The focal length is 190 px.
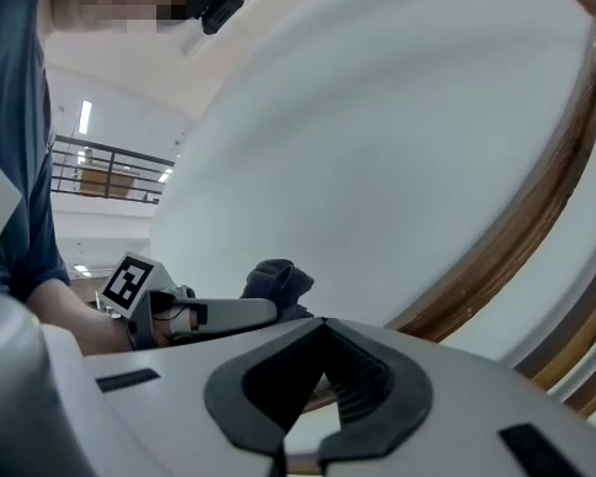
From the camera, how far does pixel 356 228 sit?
32.5 centimetres

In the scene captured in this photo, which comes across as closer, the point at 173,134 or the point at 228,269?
the point at 228,269

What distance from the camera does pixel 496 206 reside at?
184 mm

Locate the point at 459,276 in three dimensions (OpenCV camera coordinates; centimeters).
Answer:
(17.9, 4.6, 15.9)

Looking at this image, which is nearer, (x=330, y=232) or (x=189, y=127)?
(x=330, y=232)

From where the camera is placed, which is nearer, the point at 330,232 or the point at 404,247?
the point at 404,247

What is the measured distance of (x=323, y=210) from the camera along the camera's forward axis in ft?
1.197

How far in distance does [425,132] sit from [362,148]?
4.71 inches

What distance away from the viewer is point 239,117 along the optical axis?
533 millimetres

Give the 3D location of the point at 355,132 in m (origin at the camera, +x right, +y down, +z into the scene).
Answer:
(0.108, -0.211, 0.324)

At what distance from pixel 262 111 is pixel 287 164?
0.704 feet

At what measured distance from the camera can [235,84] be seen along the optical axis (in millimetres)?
567

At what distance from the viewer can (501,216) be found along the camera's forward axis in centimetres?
17.3

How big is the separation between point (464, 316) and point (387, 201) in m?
0.213

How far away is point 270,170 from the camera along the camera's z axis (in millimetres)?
448

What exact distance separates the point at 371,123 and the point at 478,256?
0.298 meters

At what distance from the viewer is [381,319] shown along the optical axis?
0.294 meters
